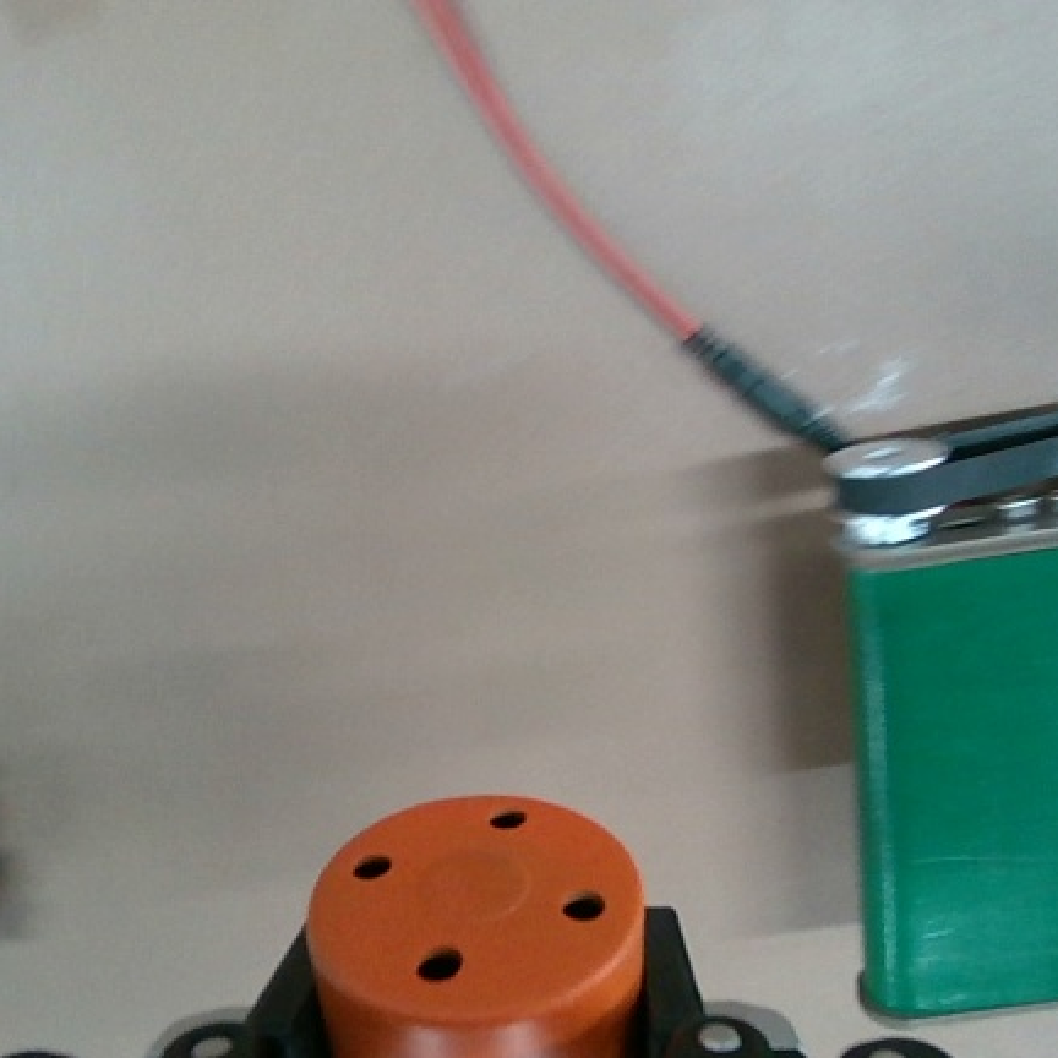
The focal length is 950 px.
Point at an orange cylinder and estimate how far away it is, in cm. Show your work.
Location: (478, 919)
Opposite edges: (319, 985), (640, 985)
Size in pixels = 640 - 319 = 321 px
Physical size ≈ 4.1 cm
Depth = focal length × physical size / size in pixels = 950 × 4.1 / 321 = 12.1 cm
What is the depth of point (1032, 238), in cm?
27.6
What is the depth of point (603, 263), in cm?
27.6
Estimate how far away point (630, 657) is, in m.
0.322
